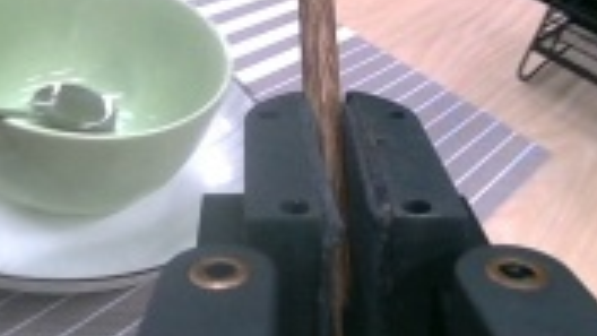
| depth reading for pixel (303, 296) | 7 centimetres. |
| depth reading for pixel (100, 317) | 28 centimetres. |
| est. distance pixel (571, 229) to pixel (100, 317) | 25 centimetres. |
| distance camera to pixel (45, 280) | 25 centimetres. |
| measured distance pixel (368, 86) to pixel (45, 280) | 26 centimetres. |
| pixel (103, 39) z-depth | 34 centimetres. |
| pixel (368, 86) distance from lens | 46 centimetres. |
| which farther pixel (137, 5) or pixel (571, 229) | Pixel (571, 229). |
